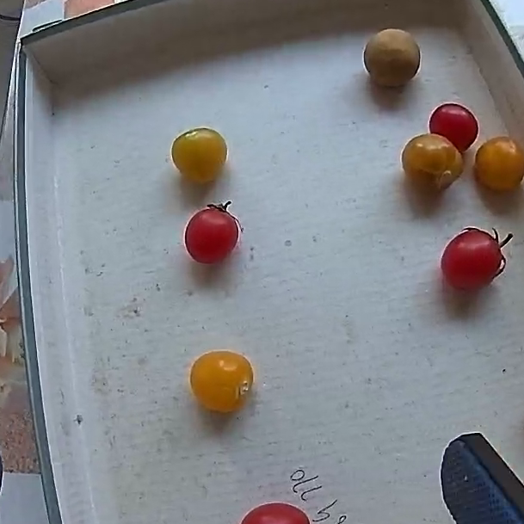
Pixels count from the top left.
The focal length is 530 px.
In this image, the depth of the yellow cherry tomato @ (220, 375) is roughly 7.2 inches.
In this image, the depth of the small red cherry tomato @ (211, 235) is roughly 7.7 inches.
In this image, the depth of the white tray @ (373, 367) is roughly 7.4 inches.
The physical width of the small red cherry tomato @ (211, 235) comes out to 0.8 inches.
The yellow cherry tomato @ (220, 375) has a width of 0.9 inches.
